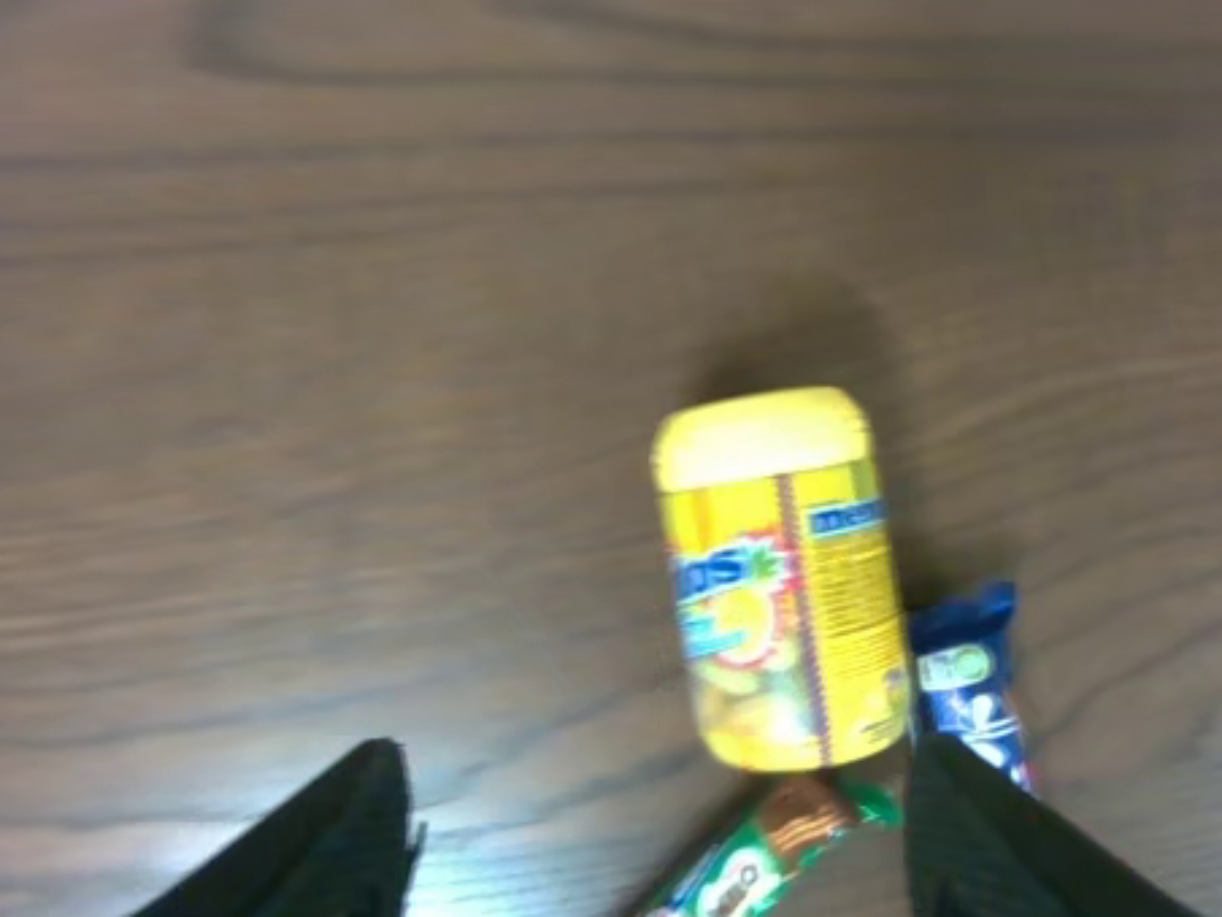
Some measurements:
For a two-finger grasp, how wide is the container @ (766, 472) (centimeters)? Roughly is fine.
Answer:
5 cm
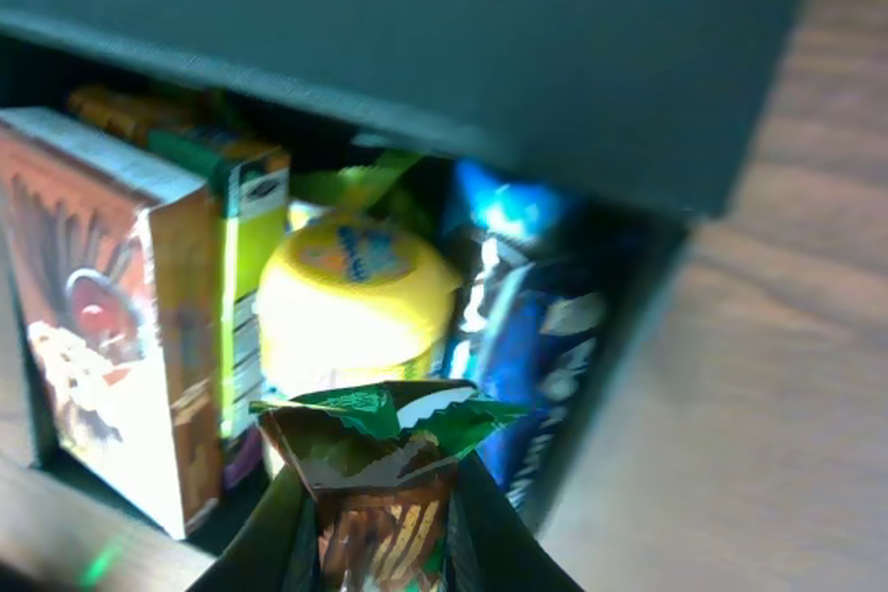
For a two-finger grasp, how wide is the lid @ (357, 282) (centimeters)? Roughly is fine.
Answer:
5 cm
